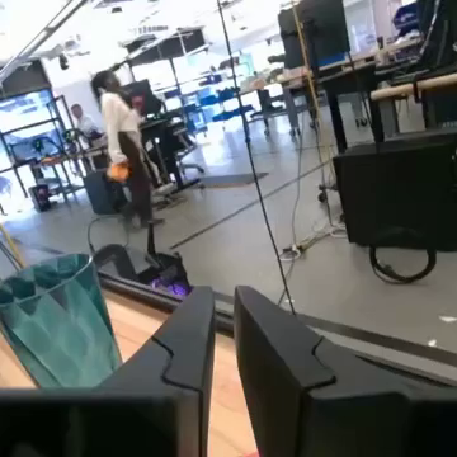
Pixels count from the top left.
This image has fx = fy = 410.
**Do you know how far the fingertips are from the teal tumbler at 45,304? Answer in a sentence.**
That's about 22.8 centimeters.

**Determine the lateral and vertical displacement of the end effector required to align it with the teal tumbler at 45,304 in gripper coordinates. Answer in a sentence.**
Move the gripper 11.7 centimeters left and 10.1 centimeters down.

